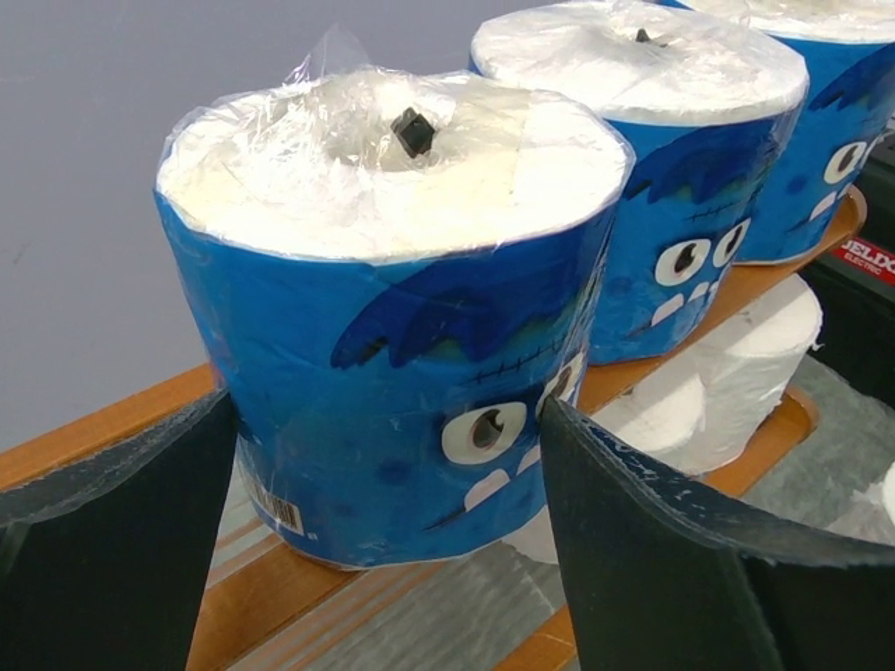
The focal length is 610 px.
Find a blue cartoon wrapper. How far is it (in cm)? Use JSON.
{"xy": [388, 252], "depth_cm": 9.7}
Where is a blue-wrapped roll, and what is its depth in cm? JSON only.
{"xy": [862, 41], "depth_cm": 21.5}
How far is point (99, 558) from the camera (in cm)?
8.2
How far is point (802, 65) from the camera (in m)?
0.189
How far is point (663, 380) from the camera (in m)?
0.283
